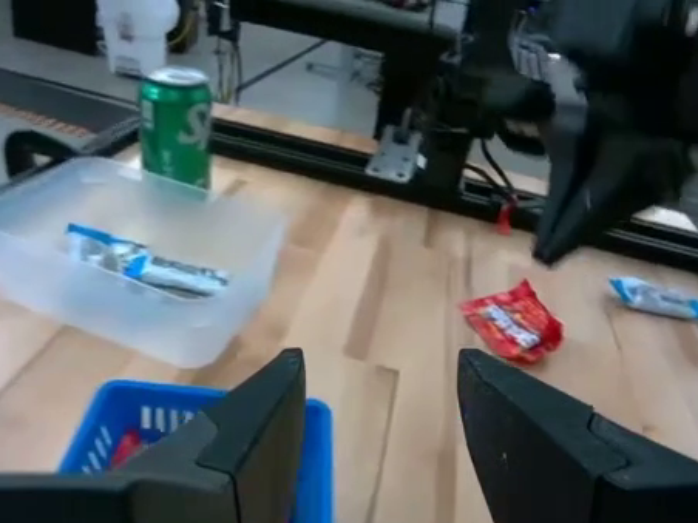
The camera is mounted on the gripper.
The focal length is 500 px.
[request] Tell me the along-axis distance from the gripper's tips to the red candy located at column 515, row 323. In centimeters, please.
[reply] 28.4
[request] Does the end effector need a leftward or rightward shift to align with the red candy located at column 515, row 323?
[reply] right
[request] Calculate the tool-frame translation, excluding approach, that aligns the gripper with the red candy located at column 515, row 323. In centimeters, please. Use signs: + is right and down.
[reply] (13.7, 11.9)
